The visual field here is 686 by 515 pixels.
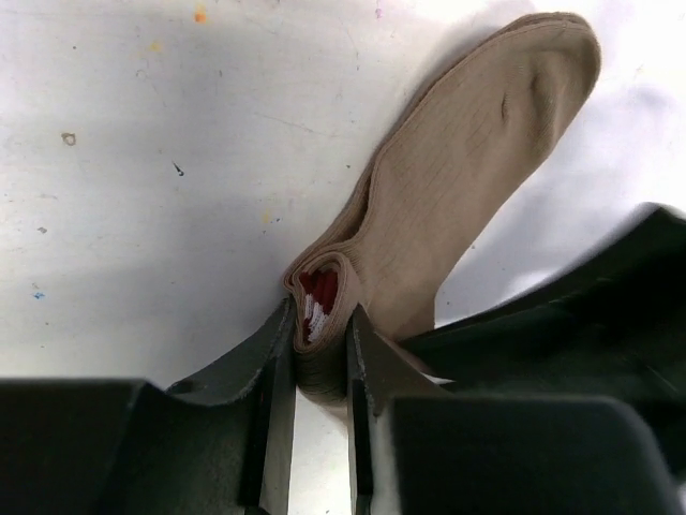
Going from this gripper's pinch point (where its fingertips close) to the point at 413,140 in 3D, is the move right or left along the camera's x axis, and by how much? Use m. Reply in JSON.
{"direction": "right", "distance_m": 0.033}

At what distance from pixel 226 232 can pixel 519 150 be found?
5.54 inches

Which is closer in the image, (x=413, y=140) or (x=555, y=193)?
(x=413, y=140)

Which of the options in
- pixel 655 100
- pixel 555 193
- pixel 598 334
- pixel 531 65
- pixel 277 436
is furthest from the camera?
pixel 655 100

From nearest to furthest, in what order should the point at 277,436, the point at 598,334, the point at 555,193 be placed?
the point at 277,436 < the point at 598,334 < the point at 555,193

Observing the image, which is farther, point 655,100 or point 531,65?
point 655,100

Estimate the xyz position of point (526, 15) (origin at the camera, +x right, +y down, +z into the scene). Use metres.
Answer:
(0.074, -0.098, 0.166)

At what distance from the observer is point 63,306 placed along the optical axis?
0.110m

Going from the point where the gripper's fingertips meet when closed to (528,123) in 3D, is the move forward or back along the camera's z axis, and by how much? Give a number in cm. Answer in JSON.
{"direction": "forward", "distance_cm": 4.0}

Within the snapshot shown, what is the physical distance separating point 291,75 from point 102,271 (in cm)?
7.7

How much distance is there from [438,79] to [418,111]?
1.4cm

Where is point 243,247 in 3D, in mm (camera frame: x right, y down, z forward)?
(-32, -4, 136)

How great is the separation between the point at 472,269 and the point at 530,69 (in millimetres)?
98

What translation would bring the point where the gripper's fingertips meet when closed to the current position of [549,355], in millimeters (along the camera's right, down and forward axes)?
(84, 18, 7)

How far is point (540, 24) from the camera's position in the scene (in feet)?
0.544

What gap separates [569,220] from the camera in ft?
0.886

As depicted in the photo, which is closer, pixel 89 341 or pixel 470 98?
pixel 89 341

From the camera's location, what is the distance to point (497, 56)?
0.165 metres

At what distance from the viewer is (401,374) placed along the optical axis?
0.083 meters

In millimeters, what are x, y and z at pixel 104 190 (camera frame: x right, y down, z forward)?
(-60, -18, 106)

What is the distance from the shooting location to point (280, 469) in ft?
0.296

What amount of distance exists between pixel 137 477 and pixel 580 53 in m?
0.221

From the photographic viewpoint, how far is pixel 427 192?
0.173 meters

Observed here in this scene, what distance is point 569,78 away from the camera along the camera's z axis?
18.7 centimetres

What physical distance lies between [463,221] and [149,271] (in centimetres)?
13.5

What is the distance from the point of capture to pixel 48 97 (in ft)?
0.303

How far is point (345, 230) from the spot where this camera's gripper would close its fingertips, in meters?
0.031
